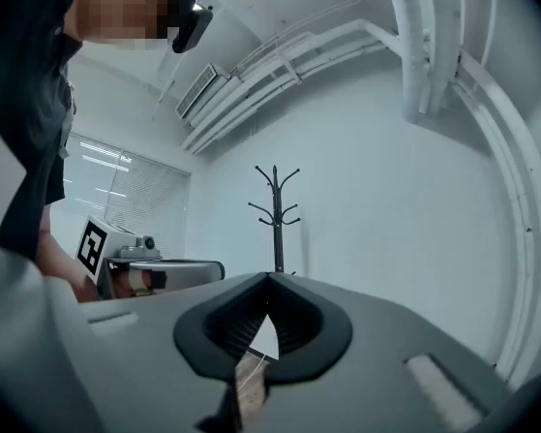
how much farther is pixel x=303, y=109 compared to pixel x=363, y=92
Answer in a sentence.
=> My estimate is 40.0 centimeters.
How far off is pixel x=263, y=65 from whoever took this picture? Tell me briefly.
=> 100.1 centimeters from the camera.
From the camera, how far is pixel x=236, y=70? Tell me briefly.
=> Depth: 122.6 centimeters.
depth from camera for pixel x=193, y=90
Tell me briefly.
=> 125.1 centimeters from the camera.
How far from the camera would you say pixel x=347, y=78 is? Answer in a sentence.
=> It's about 100.9 centimeters away.
